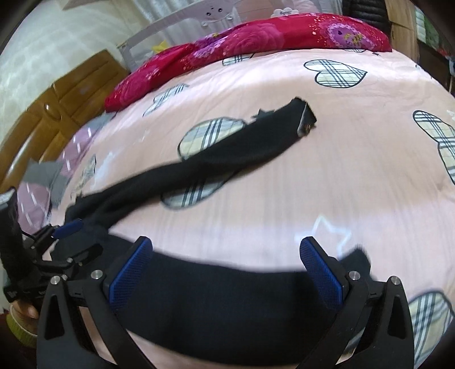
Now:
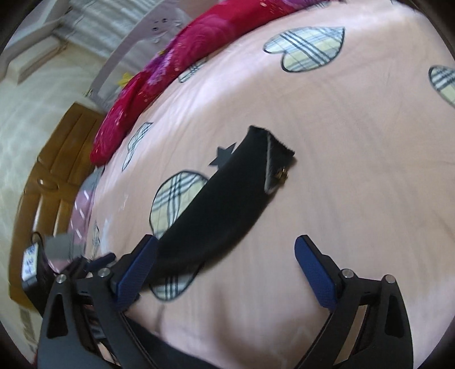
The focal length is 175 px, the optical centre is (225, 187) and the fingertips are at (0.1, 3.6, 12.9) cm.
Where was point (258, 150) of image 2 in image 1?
[295, 111]
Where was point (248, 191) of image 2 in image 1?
[284, 131]
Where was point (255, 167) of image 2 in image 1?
[290, 121]
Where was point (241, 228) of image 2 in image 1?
[276, 150]
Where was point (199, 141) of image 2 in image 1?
[242, 103]
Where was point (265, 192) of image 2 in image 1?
[297, 133]
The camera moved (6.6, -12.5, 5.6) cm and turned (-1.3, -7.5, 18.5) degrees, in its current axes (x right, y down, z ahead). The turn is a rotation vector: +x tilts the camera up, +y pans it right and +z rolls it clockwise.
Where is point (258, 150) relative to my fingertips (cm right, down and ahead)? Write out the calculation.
Match in image 1: (295, 111)
Lens distortion: too large to triangulate
Depth by eye ≈ 15.7 cm
Right of the camera = (x − centre x) × depth / focal length = (258 − 225) × 15.7 / 175 = 3.0 cm
Down from the camera = (y − centre y) × depth / focal length = (150 − 187) × 15.7 / 175 = -3.3 cm
Offset = (right, down, depth) − fingertips = (3.0, -3.3, 15.7) − (0.1, 3.6, 12.9) = (2.9, -6.9, 2.8) cm
Would the fingertips close on that exact spot? no
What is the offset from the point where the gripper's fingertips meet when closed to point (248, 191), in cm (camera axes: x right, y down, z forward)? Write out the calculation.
Match in image 1: (284, 131)
Lens distortion: too large to triangulate
Depth by eye ≈ 16.2 cm
Right of the camera = (x − centre x) × depth / focal length = (248 − 225) × 16.2 / 175 = 2.1 cm
Down from the camera = (y − centre y) × depth / focal length = (191 − 187) × 16.2 / 175 = 0.4 cm
Offset = (right, down, depth) − fingertips = (2.1, 0.4, 16.2) − (0.1, 3.6, 12.9) = (2.0, -3.2, 3.3) cm
Would the fingertips close on that exact spot? no
